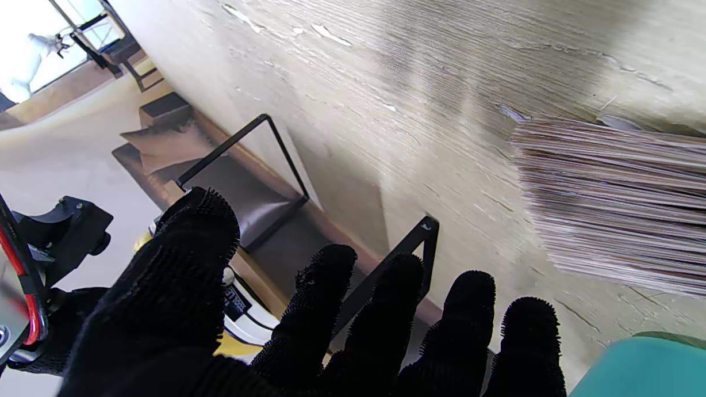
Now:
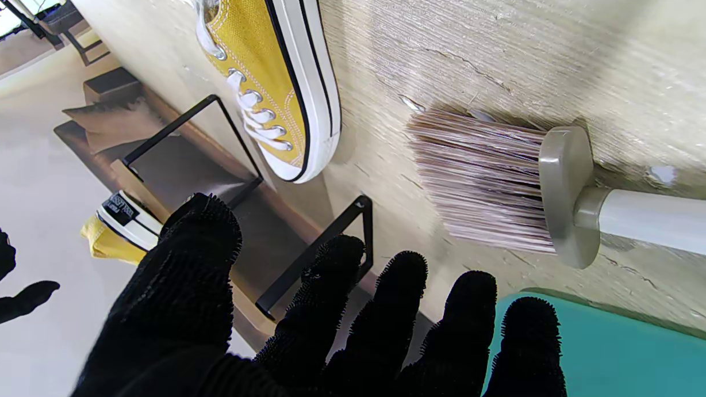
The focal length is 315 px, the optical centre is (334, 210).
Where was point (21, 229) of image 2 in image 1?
hidden
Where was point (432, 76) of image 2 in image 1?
[549, 77]
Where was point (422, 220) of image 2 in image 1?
[505, 246]
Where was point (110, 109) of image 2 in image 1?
[162, 131]
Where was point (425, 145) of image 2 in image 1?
[534, 160]
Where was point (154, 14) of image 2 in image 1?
[210, 37]
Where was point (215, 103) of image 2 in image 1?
[265, 122]
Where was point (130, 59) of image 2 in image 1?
[182, 84]
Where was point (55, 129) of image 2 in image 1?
[113, 152]
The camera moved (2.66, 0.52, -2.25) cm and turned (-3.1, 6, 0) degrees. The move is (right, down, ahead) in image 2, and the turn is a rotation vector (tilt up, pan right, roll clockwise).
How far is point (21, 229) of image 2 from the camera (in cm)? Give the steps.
Match in image 1: hidden, so can't triangulate
Estimated depth ≈ 56.8 cm
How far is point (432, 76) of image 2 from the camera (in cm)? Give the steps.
Match in image 1: (549, 77)
Lens distortion: small
Without the rotation = (549, 77) rotated by (3.1, -6, 0) degrees = (508, 66)
Shift in x = 508 - 432 = 76 px
Pixels from centre = 508 - 334 = 174 px
Depth = (focal length × move right - pixels from centre × move ahead) / shift = (315 × 2.66 - 174 × (-2.25)) / 76 = (837.9 - (-391.5)) / 76 = 1229.4 / 76 = 16.2 cm
